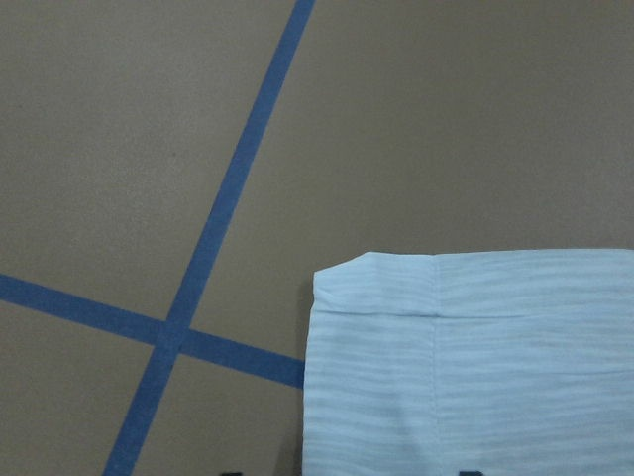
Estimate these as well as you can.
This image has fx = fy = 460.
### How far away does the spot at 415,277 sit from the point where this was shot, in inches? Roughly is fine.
~7 in.

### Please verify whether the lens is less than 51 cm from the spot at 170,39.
Yes.

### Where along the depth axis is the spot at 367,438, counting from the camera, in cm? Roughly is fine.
~16 cm.

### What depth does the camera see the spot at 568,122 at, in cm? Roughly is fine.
~21 cm.

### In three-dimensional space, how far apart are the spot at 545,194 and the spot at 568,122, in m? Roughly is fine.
~0.04 m.

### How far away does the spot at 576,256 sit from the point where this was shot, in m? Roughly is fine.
~0.19 m.

